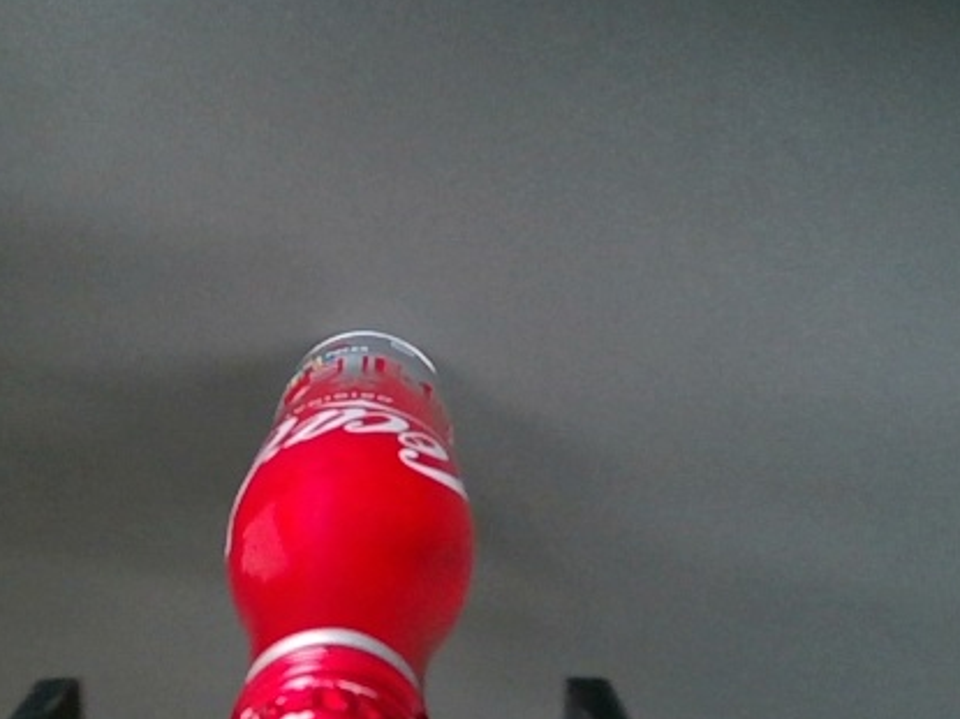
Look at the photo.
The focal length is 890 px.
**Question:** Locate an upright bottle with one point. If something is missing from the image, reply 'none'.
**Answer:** (343,613)

